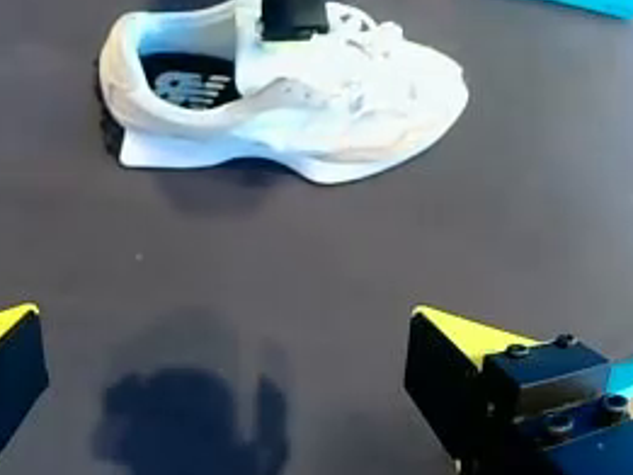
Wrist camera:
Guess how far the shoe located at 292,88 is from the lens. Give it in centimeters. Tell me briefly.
From where the picture was taken, the shoe located at 292,88 is about 30.7 centimeters away.

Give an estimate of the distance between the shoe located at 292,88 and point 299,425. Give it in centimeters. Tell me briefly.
A straight line from the shoe located at 292,88 to point 299,425 would be 24.1 centimeters long.

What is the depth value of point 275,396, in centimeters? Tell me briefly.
The range from the camera to point 275,396 is 36.6 centimeters.

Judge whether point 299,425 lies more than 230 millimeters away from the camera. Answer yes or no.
Yes

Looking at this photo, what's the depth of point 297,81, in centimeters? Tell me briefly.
The z-distance from the camera to point 297,81 is 30.5 centimeters.

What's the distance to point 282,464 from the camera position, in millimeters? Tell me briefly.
The distance between the lens and point 282,464 is 357 millimeters.

